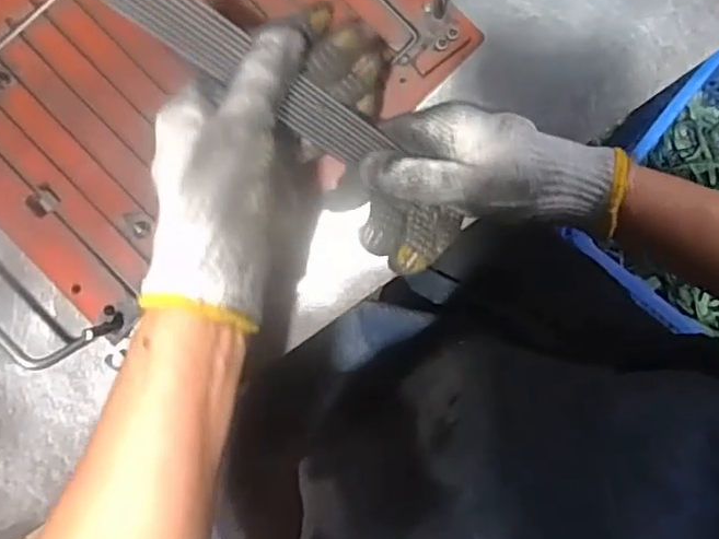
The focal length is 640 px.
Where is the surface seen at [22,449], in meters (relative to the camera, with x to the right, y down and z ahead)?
(-0.207, 0.108, 0.466)

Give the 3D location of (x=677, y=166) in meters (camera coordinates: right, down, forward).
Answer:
(0.540, -0.173, 1.008)

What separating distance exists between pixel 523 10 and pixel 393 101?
110 millimetres

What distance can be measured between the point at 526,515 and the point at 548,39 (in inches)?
11.62

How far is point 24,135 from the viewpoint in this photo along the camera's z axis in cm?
43.5

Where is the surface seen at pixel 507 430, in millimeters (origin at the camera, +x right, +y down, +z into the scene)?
(68, 70, 297)

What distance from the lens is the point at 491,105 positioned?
413 mm

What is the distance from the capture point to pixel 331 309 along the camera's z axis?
439 mm

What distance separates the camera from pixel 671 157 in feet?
3.33

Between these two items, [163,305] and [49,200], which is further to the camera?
[49,200]

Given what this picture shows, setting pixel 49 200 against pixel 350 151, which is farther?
pixel 49 200

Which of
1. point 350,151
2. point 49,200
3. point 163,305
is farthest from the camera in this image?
point 49,200

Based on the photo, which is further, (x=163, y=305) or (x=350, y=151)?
(x=350, y=151)

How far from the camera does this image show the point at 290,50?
0.31 m

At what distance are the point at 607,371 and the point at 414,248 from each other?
12.6 cm

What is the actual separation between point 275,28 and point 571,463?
0.780 ft

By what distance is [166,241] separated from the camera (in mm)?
302

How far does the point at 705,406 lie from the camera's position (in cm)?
25.8

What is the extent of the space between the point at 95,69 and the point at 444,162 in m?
0.25

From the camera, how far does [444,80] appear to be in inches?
15.89

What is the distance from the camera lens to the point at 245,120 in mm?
301

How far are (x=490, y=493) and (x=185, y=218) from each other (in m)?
0.17

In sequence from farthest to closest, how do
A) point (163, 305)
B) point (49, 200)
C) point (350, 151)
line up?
point (49, 200) > point (350, 151) > point (163, 305)
